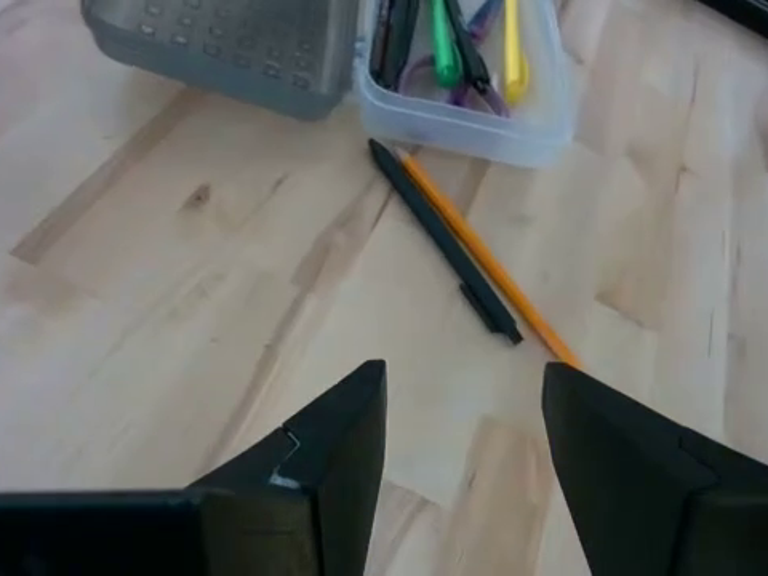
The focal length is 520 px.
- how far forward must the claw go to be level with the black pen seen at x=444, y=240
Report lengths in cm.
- About 18.3 centimetres, forward only.
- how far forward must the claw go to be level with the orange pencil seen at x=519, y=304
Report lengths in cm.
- About 16.9 centimetres, forward only.
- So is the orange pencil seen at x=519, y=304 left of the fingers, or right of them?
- I'm going with right.
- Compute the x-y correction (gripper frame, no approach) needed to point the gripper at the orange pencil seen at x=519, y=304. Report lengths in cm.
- Go 4.4 centimetres to the right and 4.8 centimetres down.
